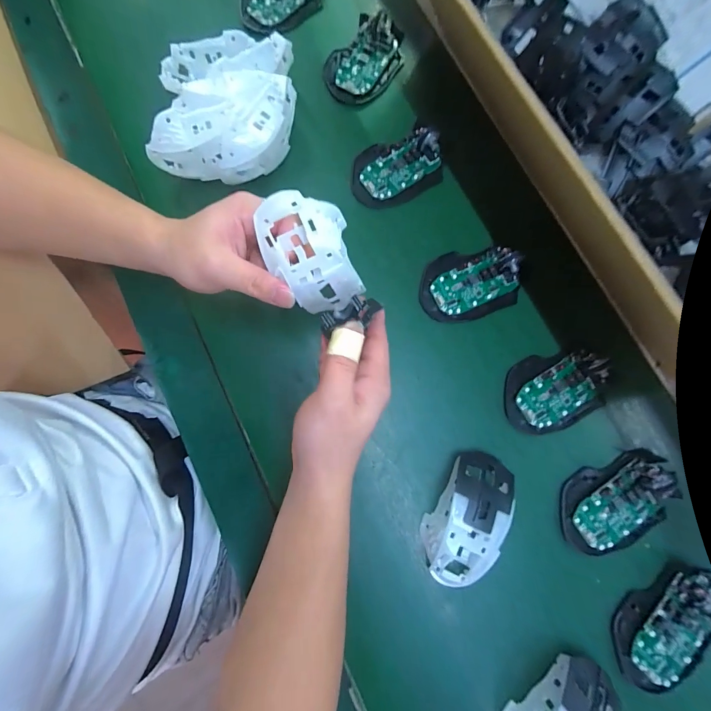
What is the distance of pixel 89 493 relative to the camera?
270 millimetres

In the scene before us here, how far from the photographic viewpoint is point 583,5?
349mm

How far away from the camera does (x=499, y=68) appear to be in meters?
0.254

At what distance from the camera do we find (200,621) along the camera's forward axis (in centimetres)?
35.6

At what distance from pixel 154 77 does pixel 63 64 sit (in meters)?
0.098

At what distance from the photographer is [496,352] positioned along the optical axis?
0.353 metres

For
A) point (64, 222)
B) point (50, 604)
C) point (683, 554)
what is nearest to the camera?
point (50, 604)

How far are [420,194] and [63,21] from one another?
1.570ft

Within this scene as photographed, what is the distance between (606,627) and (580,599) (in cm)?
2.7

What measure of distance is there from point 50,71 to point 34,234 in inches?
10.65

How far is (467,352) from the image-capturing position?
1.162ft

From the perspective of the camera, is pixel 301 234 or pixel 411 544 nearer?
pixel 301 234

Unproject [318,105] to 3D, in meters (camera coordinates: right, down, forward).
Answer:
(-0.044, -0.296, 0.407)

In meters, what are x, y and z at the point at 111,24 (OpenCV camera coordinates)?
(-0.306, -0.415, 0.430)

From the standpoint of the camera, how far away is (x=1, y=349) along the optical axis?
344 mm

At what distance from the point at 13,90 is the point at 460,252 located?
635mm

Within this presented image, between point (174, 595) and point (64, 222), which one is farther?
point (174, 595)

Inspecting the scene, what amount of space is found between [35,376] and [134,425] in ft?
0.406

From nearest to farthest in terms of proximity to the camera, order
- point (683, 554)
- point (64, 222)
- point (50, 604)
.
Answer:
point (50, 604), point (64, 222), point (683, 554)

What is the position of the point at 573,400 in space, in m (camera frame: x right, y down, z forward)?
(0.214, 0.044, 0.338)

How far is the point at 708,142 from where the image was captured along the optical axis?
1.062ft

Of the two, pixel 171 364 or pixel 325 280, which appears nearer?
pixel 325 280

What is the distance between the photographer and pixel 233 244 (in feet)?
0.858
